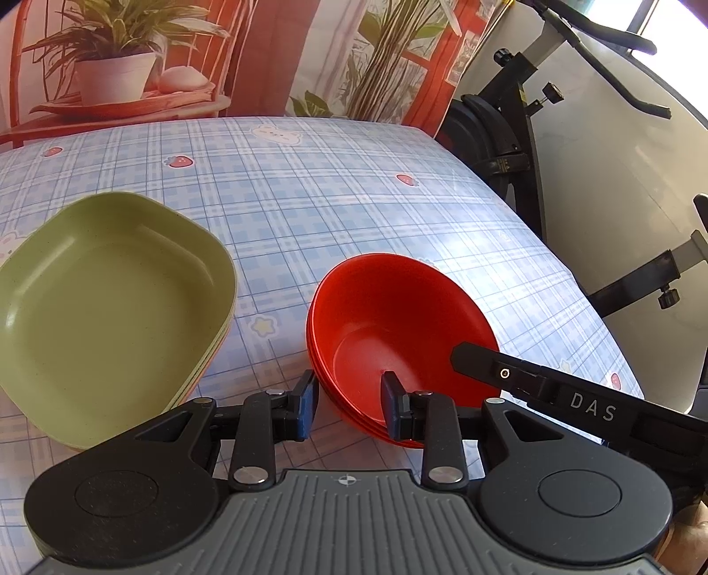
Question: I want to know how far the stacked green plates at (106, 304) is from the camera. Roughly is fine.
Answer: About 15 cm.

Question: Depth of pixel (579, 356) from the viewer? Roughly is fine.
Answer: About 28 cm.

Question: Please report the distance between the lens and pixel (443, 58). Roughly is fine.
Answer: About 54 cm.

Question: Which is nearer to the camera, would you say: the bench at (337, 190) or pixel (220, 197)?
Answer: Pixel (220, 197).

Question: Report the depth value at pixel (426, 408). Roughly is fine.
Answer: About 9 cm.

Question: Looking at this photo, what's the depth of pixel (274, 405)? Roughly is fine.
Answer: About 10 cm.

